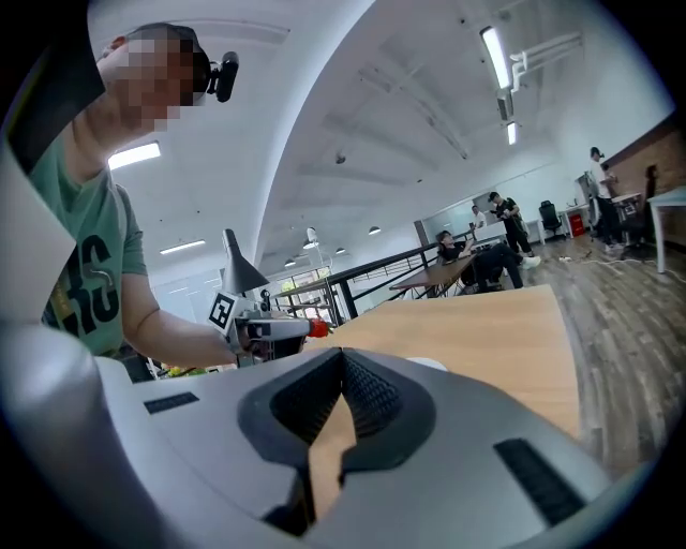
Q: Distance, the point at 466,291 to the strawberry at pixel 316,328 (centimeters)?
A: approx 282.7 cm
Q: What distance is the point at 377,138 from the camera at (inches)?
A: It's about 117.2 in away.
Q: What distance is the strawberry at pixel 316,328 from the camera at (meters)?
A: About 0.239 m from the camera.
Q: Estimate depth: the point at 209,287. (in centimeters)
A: About 416.2 cm.
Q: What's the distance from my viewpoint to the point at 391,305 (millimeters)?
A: 848 mm, roughly.
